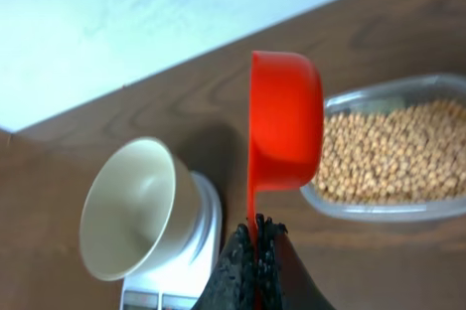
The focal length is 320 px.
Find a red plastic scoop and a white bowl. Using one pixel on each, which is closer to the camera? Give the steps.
Red plastic scoop: at (285, 88), depth ≈ 9.9 cm
White bowl: at (142, 206), depth ≈ 45.2 cm
Comparison: 9.9 < 45.2
Closer to the camera: red plastic scoop
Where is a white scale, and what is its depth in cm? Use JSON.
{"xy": [162, 291], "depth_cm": 40.3}
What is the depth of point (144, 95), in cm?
65.0
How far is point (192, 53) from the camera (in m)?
0.599
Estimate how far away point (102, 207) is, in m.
0.435
